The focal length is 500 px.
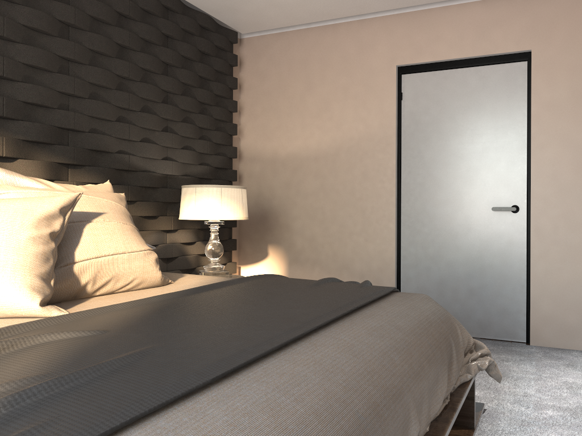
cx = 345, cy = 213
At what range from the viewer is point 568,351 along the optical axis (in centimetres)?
337

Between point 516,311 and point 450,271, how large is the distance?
55cm

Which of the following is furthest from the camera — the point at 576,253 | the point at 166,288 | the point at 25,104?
the point at 576,253

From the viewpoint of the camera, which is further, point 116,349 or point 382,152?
point 382,152

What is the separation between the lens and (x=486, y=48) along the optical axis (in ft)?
12.0

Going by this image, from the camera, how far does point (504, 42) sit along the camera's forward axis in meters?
3.61

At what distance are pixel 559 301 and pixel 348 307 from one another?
235cm

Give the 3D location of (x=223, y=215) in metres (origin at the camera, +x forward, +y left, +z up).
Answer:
(3.24, 0.80, -0.02)

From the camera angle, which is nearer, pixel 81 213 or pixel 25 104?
pixel 81 213

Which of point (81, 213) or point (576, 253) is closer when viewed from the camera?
point (81, 213)

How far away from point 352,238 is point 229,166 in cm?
123

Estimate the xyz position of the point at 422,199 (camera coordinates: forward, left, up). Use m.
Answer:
(3.90, -0.59, 0.11)

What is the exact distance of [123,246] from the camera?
73.5 inches

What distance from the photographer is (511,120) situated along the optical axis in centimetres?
364

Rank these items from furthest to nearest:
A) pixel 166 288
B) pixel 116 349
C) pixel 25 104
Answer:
1. pixel 25 104
2. pixel 166 288
3. pixel 116 349

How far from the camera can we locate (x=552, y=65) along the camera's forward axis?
3481mm

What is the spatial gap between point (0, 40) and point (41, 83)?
0.27m

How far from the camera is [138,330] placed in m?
1.23

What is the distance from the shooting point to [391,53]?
12.9 feet

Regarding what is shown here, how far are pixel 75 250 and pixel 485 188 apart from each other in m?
2.82

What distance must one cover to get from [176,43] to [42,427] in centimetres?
339

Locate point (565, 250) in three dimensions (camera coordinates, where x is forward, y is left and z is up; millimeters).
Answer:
(3444, -1514, -255)

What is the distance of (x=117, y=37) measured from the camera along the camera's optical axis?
3150 millimetres
